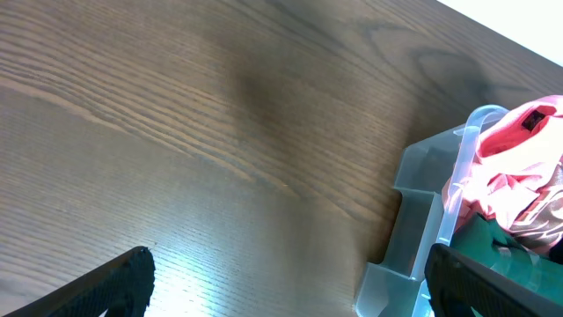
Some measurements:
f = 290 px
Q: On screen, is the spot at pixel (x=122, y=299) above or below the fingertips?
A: Below
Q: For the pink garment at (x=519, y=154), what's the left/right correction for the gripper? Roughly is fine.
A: Right by 8in
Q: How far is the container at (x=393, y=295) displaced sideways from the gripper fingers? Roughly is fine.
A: Right by 5in
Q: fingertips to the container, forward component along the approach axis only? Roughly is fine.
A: 6in
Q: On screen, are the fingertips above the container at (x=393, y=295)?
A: Yes
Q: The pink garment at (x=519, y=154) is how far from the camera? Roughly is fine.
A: 10in
